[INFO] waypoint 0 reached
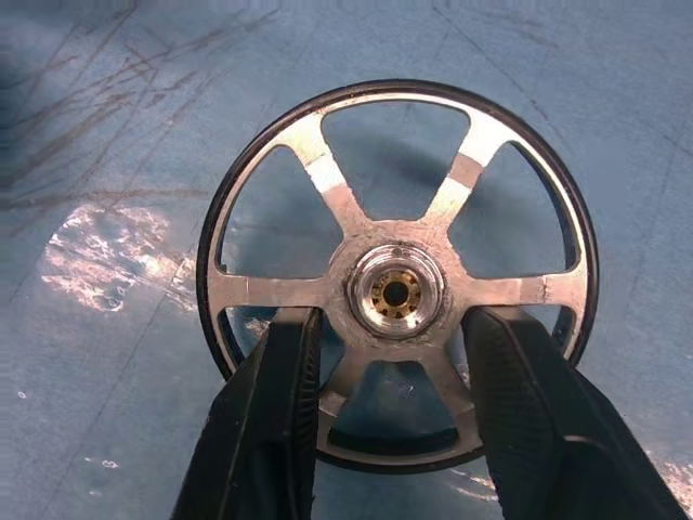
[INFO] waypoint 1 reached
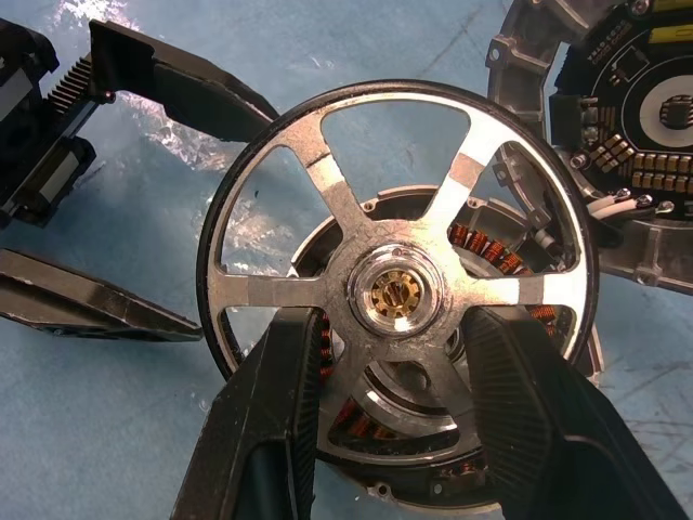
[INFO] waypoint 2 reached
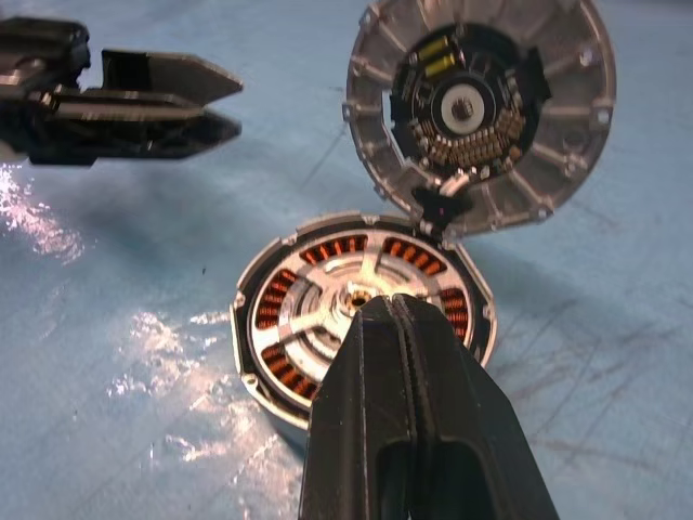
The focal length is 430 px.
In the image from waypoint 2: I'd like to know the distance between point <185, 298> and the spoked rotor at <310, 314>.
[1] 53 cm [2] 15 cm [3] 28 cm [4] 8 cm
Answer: [4]
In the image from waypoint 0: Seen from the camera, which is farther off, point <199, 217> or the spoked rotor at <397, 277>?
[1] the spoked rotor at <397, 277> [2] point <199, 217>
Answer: [2]
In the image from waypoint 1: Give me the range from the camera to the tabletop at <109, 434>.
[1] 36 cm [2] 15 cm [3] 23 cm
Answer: [2]
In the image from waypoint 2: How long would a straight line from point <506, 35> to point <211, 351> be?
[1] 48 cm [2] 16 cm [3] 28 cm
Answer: [2]
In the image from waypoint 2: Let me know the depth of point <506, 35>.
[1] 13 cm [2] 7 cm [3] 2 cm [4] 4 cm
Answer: [1]
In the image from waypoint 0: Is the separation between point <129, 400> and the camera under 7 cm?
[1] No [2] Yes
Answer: [1]
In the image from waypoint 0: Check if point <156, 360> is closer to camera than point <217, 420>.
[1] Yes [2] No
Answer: [2]
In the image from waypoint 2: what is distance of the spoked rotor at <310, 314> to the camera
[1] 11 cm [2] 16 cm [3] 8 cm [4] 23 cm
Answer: [2]
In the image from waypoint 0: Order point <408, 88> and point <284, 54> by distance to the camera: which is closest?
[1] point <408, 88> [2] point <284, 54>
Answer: [1]
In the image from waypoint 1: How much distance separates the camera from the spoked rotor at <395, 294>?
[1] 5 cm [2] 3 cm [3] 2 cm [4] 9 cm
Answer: [4]
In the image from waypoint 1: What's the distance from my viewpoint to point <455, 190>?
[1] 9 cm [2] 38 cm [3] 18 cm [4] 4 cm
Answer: [1]
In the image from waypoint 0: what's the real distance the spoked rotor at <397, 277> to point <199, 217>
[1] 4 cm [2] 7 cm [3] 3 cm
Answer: [2]
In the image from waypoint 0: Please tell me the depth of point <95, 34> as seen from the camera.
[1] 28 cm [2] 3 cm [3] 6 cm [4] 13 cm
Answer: [4]
